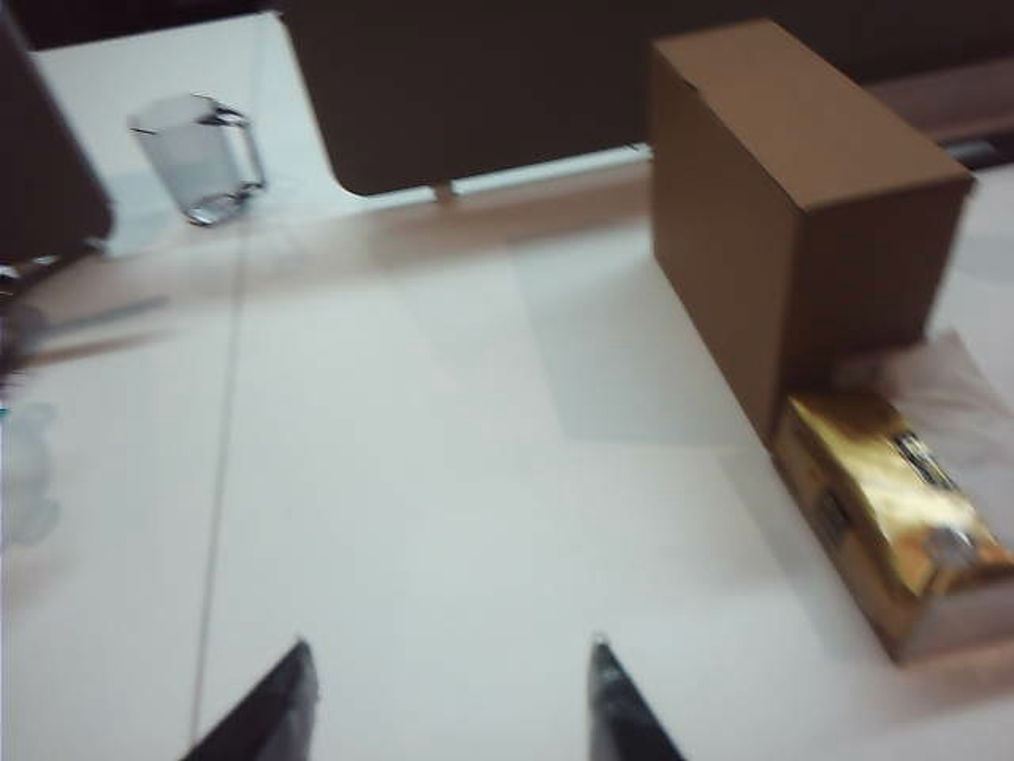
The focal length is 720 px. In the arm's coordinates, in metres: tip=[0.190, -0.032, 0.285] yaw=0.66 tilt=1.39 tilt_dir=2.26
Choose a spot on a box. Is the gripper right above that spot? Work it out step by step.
Box: at (792, 206)
Where the gripper would land: below the picture
Offset right in the picture ~ 0.129 m
Offset up in the picture ~ 0.279 m
Picture right, in the arm's axes = (cos(yaw), sin(yaw)) = (cos(0.66), sin(0.66)) = (0.790, 0.613)
Picture up, in the arm's axes = (-sin(yaw), cos(yaw)) = (-0.613, 0.790)
Move = offset right * picture right + offset up * picture up = 0.129 * (0.790, 0.613) + 0.279 * (-0.613, 0.790) = (-0.069, 0.299) m
New position = tip + move = (0.190, -0.032) + (-0.069, 0.299) = (0.121, 0.267) m
Length of the move = sqrt((-0.069)**2 + 0.299**2) = 0.307 m
Lined up (within 0.02 m)? 0.307 >= 0.02, so no
